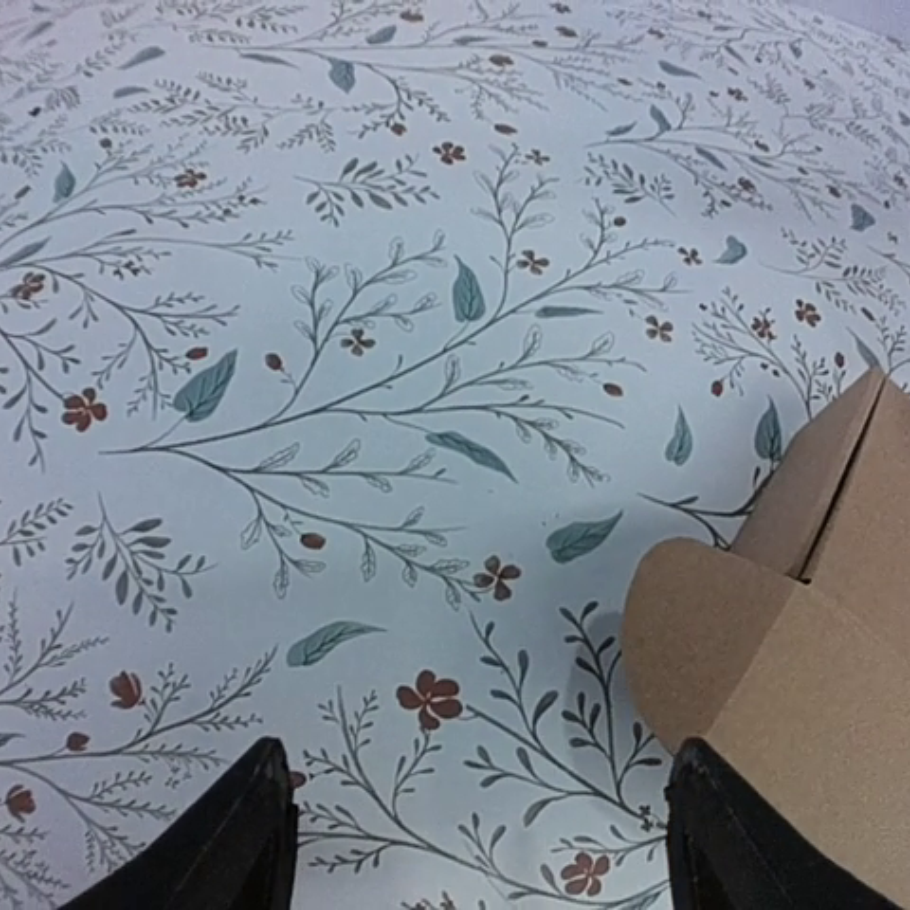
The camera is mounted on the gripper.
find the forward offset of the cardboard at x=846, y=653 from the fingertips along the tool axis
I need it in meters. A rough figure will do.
Roughly 0.05 meters.
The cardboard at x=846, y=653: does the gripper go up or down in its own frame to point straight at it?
You'd move down.
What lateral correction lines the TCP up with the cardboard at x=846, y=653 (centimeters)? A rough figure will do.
I'd say 10 centimeters right.
